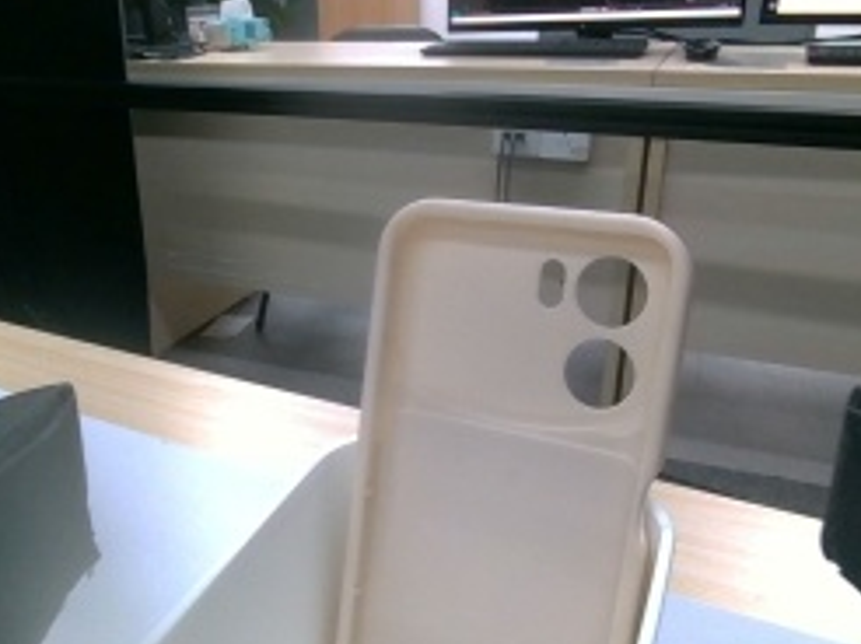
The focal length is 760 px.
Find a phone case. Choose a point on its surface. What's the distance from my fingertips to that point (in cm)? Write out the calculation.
Where the fingertips would meet: pixel (443, 417), depth ~ 11.2 cm
Phone case: pixel (502, 537), depth ~ 20.9 cm
Ahead = object depth - fingertip depth = 20.9 - 11.2 = 9.7 cm
Right of the fingertips ~ 2.4 cm
Down from the fingertips ~ 4.0 cm
Total distance = sqrt(ahead**2 + right**2 + down**2) = sqrt(9.7**2 + 2.4**2 + 4.0**2) = 10.8 cm
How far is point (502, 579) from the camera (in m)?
0.210
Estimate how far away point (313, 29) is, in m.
4.665
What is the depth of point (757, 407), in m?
1.478
